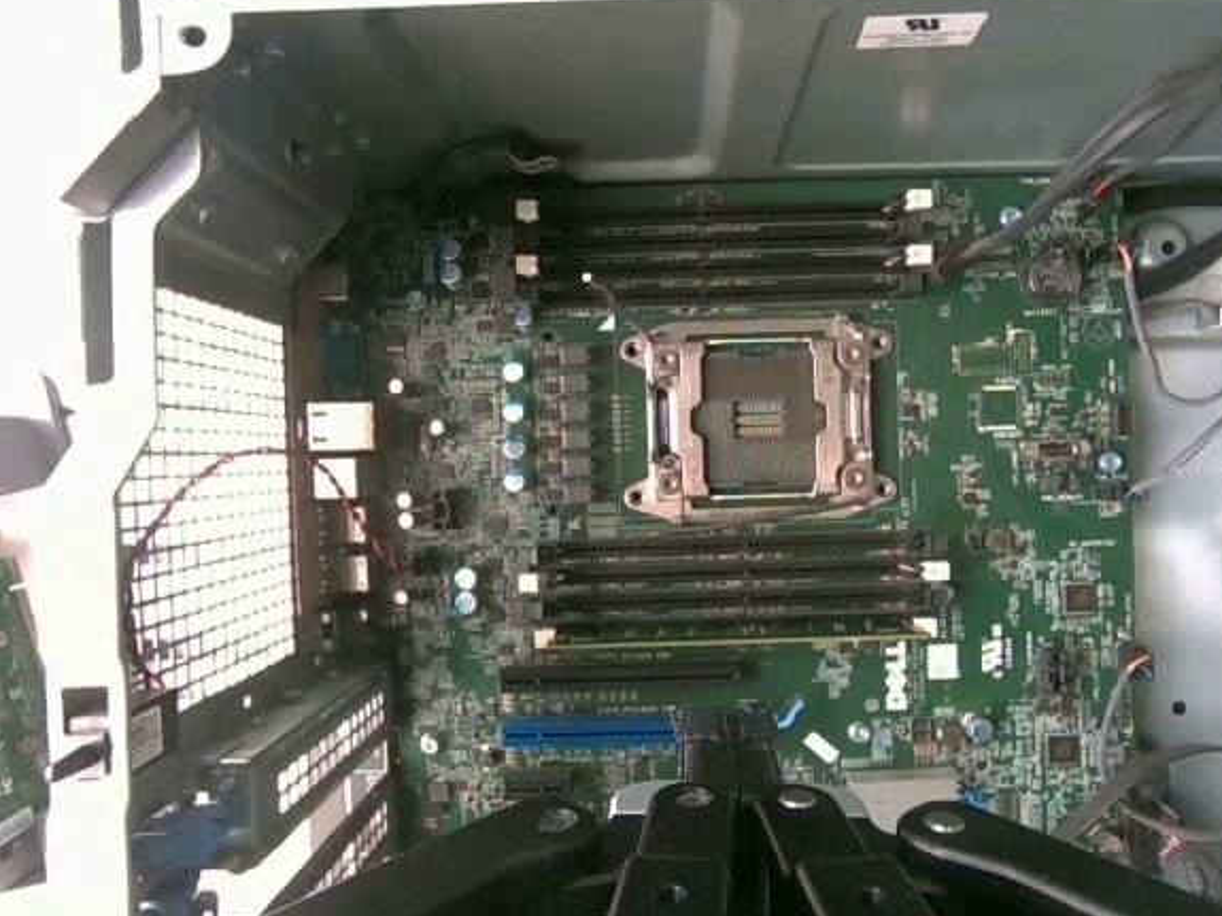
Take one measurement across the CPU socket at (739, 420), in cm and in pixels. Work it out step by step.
Real span ≈ 8.5 cm
Edges: (646, 423), (870, 416)
Span in pixels = sqrt((870 - 646)^2 + (423 - 416)^2) = 224 px
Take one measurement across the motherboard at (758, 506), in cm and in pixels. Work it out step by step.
Real span ≈ 30.3 cm
Edges: (325, 512), (1124, 501)
Span in pixels = sqrt((1124 - 325)^2 + (512 - 501)^2) = 799 px
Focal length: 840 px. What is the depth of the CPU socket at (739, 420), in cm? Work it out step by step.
Distance from the camera = focal length * real span / span in pixels = 840 * 8.5 / 224 = 31.9 cm
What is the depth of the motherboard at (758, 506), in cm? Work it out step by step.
Distance from the camera = focal length * real span / span in pixels = 840 * 30.3 / 799 = 31.9 cm
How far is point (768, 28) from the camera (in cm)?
21.3
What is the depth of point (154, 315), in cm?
19.0
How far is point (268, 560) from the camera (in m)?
0.27
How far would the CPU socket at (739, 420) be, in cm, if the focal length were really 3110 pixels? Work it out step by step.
Distance from the camera = focal length * real span / span in pixels = 3110 * 8.5 / 224 = 118.0 cm
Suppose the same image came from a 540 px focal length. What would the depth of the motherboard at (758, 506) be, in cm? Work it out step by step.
Distance from the camera = focal length * real span / span in pixels = 540 * 30.3 / 799 = 20.5 cm
